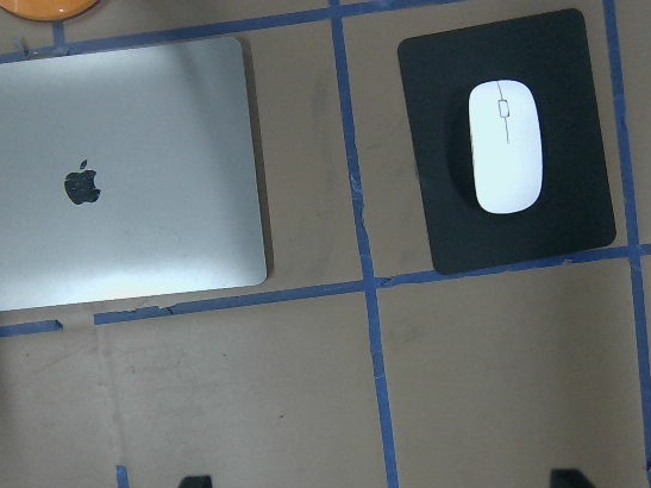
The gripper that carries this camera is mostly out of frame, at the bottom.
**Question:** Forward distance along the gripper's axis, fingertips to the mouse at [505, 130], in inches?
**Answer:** The along-axis distance from the fingertips to the mouse at [505, 130] works out to 12.7 in.

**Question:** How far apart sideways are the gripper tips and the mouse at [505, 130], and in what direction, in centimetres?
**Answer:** Measured left/right from the fingertips, the mouse at [505, 130] sits 12.8 cm to the right.

